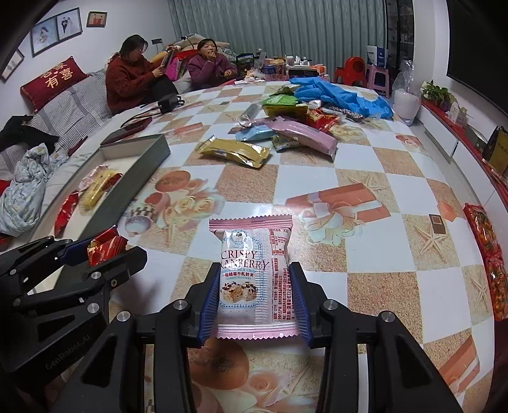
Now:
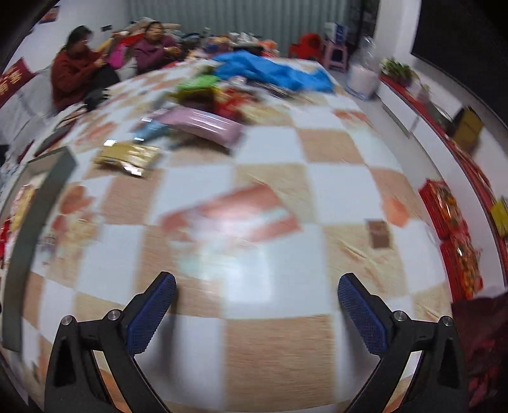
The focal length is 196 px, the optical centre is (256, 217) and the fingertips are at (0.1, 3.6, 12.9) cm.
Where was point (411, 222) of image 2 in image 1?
[458, 220]
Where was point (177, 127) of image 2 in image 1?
[285, 134]
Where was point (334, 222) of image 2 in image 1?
[409, 214]
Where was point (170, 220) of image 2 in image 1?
[292, 201]
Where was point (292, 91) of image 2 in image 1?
[363, 116]
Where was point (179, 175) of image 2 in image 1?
[292, 171]
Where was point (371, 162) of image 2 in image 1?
[428, 175]
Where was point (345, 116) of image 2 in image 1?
[405, 140]
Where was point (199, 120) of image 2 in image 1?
[304, 131]
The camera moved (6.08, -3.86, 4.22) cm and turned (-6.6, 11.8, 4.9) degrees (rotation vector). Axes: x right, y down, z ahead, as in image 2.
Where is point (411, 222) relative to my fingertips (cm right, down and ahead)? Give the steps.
Same point in image 1: (458, 220)
Lens distortion: too large to triangulate
Depth: about 13.5 cm
Right of the camera: about 14.0 cm
Down from the camera: about 0.5 cm
From the fingertips = (right, down, depth) - fingertips = (14.0, 0.5, 13.5) - (0.1, 3.6, 12.9) = (13.9, -3.1, 0.6) cm
Between the fingers? no
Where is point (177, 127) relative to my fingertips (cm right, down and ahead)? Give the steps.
Same point in image 1: (285, 134)
Lens distortion: too large to triangulate
Depth: about 17.3 cm
Right of the camera: about -8.0 cm
Down from the camera: about -9.2 cm
From the fingertips = (right, down, depth) - fingertips = (-8.0, -9.2, 17.3) - (0.1, 3.6, 12.9) = (-8.1, -12.8, 4.4) cm
Between the fingers? no
